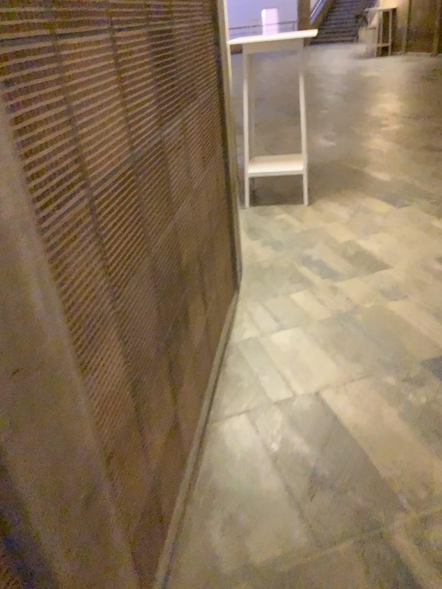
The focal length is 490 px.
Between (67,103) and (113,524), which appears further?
(113,524)

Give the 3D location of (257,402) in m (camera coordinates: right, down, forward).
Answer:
(0.15, 0.45, 1.93)

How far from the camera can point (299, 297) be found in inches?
103

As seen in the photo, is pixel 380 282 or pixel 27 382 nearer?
pixel 27 382

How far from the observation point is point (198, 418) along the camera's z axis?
1.81 metres

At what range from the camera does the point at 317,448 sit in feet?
5.56

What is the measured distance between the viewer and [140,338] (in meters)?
1.18

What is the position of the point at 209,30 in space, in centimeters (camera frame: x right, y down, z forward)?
(-4, -106, 200)

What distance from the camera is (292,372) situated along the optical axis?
6.82 feet

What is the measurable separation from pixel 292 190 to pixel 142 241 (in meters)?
3.17

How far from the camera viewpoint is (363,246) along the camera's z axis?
311cm

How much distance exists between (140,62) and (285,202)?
2.90m

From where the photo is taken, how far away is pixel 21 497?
2.20ft

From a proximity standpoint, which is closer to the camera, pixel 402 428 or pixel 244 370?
pixel 402 428

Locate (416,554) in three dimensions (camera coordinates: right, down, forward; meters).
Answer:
(0.54, 0.73, 1.34)

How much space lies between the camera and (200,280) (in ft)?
6.27

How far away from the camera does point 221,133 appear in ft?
7.74

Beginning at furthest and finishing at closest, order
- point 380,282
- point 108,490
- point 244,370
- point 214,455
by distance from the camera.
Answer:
point 380,282, point 244,370, point 214,455, point 108,490

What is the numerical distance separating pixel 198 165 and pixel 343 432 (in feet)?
3.70

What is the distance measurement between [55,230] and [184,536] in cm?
108

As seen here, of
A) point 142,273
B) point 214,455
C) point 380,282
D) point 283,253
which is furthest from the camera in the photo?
point 283,253

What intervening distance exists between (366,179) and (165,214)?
328 cm

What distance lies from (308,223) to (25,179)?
301cm
